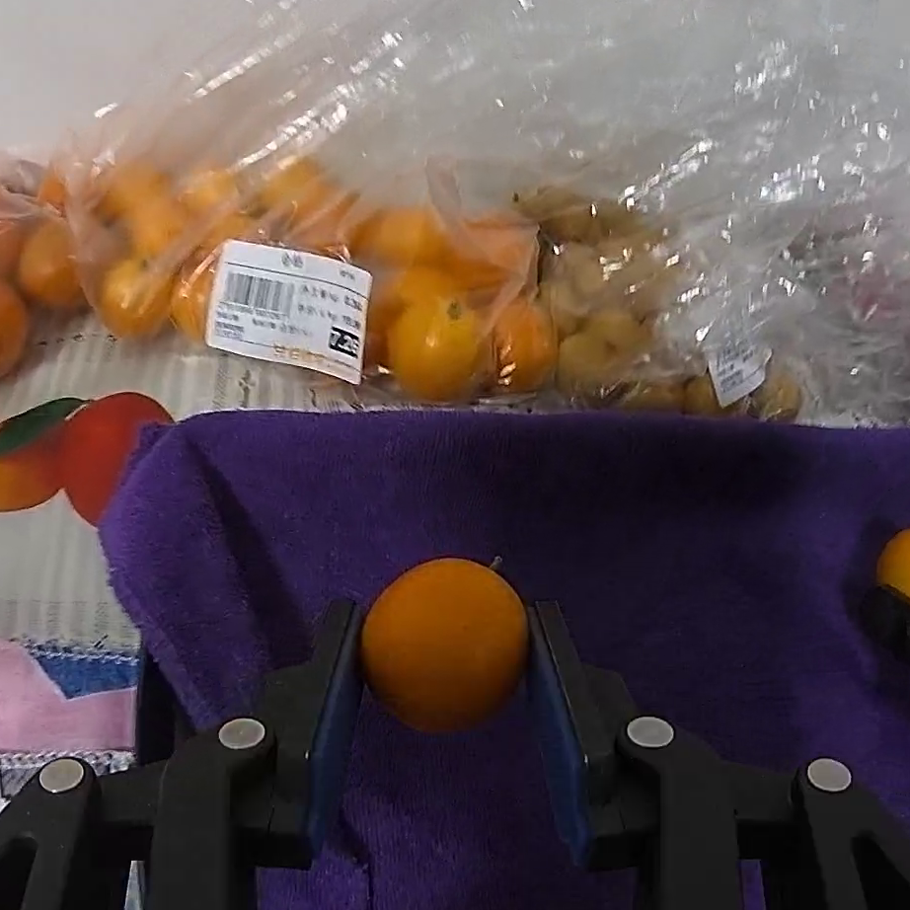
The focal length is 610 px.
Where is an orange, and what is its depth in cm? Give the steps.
Pixel: (444, 641)
Endpoints: (385, 706), (508, 584)
Size in pixels = √((508 - 385)² + (706 - 584)²) = 173 px
Physical size ≈ 3.1 cm
Distance from the camera = focal length · physical size / size in pixels = 610 · 3.1 / 173 = 10.9 cm
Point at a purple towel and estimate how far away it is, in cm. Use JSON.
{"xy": [708, 561], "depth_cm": 18.3}
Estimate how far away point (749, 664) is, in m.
0.17
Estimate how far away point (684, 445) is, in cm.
17.2
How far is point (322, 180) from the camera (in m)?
0.18
